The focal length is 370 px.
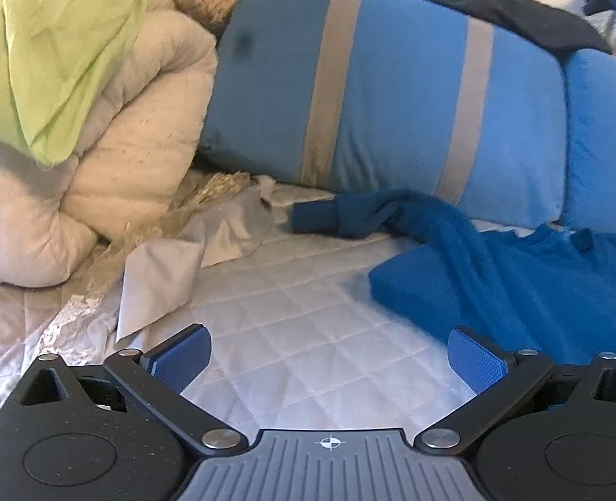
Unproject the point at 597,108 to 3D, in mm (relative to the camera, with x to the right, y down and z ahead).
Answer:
(454, -226, 422)

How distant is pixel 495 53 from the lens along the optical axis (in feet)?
1.449

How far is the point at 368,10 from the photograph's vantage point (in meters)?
0.448

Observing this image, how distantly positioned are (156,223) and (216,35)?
343 mm

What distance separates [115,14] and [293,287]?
299mm

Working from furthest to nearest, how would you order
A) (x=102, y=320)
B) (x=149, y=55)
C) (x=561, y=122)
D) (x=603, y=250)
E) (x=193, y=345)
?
(x=561, y=122)
(x=603, y=250)
(x=149, y=55)
(x=102, y=320)
(x=193, y=345)

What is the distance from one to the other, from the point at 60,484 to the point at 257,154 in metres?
0.499

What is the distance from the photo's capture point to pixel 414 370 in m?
0.263

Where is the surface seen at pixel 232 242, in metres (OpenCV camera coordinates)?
(-0.081, -0.008, 0.393)

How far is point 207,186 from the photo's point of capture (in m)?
0.497

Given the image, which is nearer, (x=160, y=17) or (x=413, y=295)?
(x=413, y=295)

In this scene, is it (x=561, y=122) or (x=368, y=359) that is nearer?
(x=368, y=359)

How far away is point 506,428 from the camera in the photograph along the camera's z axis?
0.059 meters

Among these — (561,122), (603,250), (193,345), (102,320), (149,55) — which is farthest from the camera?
(561,122)

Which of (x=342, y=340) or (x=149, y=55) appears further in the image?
(x=149, y=55)

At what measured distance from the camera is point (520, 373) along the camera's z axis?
0.257 feet

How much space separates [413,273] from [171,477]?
300 mm

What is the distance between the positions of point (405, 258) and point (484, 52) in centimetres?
35.2

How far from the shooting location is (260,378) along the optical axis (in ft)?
0.821

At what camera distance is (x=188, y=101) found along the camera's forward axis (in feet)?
1.400

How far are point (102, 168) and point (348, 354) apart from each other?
1.009ft

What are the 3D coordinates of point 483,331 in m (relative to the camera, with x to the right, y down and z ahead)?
(0.134, 0.063, 0.258)

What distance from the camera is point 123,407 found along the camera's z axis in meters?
0.085
